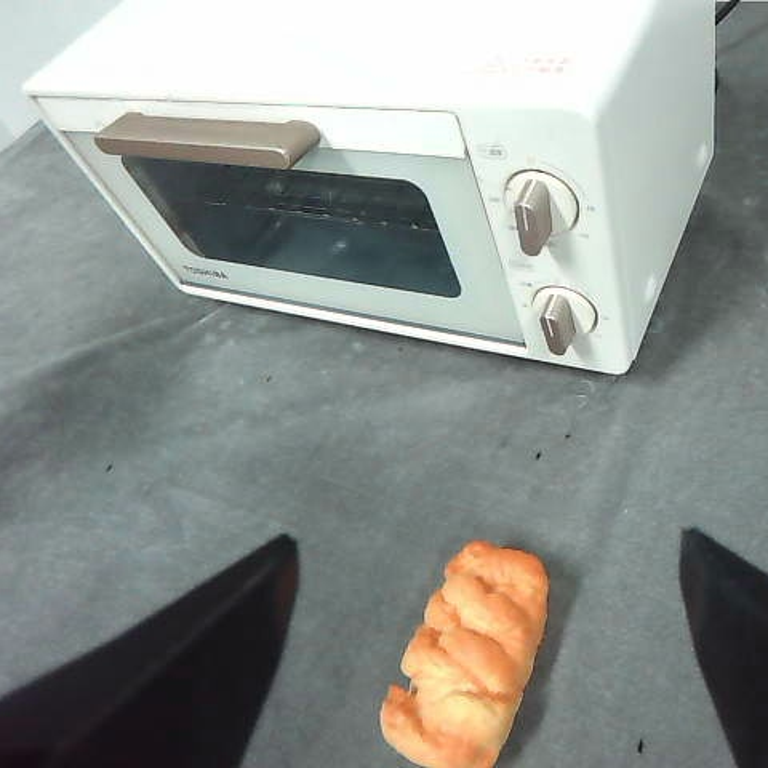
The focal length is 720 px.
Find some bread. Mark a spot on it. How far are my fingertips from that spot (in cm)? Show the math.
Where the fingertips would meet: pixel (492, 554), depth ≈ 12.3 cm
Bread: pixel (466, 648), depth ≈ 33.3 cm
Forward = object depth − fingertip depth = 33.3 − 12.3 = 21.0 cm
Right of the fingertips ≈ -1.0 cm
Down from the fingertips ≈ 9.3 cm
Distance = √(forward² + right² + down²) = √(21.0² + (-1.0)² + 9.3²) = 23.0 cm
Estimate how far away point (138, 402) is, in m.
0.54
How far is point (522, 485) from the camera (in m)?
0.42
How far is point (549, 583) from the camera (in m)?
0.38
